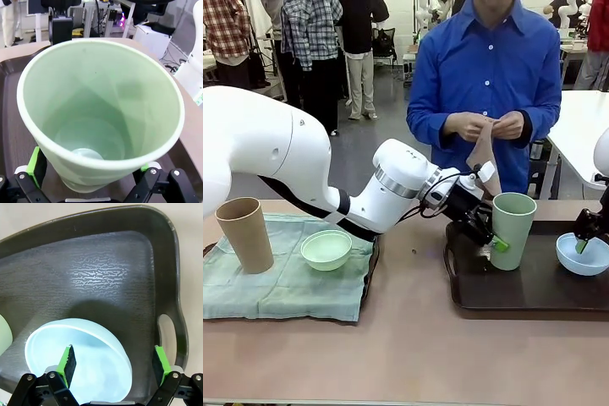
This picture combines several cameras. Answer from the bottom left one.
Between the surface at (x=3, y=313) and the surface at (x=138, y=258), which is further from where the shot was taken? Answer in a sentence. Answer: Depth comparison of the surface at (x=138, y=258) and the surface at (x=3, y=313): the farther is the surface at (x=3, y=313).
Between the surface at (x=29, y=235) and the bowl at pixel (x=93, y=368), which is further from where the shot was taken? Answer in a sentence. Answer: Depth comparison of the bowl at pixel (x=93, y=368) and the surface at (x=29, y=235): the farther is the bowl at pixel (x=93, y=368).
Between the surface at (x=85, y=348) and the surface at (x=1, y=327), which is further from where the shot was taken? Answer in a sentence. Answer: Depth comparison of the surface at (x=1, y=327) and the surface at (x=85, y=348): the farther is the surface at (x=1, y=327).
Between the surface at (x=119, y=260) and the surface at (x=105, y=314), which is further from where the shot was taken? Answer in a sentence. Answer: Depth comparison of the surface at (x=105, y=314) and the surface at (x=119, y=260): the farther is the surface at (x=105, y=314).
Distance between the surface at (x=29, y=235) and the surface at (x=119, y=260) please
Answer in a sentence. Answer: Measured point to point, the surface at (x=29, y=235) and the surface at (x=119, y=260) are 3.8 inches apart.
What is the Euclidean distance between the surface at (x=138, y=258) and the bowl at pixel (x=93, y=368)? Answer in a sentence. Answer: In the real scene, the surface at (x=138, y=258) and the bowl at pixel (x=93, y=368) are separated by 5.0 inches, point to point.
The surface at (x=105, y=314) and the surface at (x=3, y=313): distance? Answer in a sentence. Answer: distance from the surface at (x=105, y=314) to the surface at (x=3, y=313) is roughly 6.4 inches
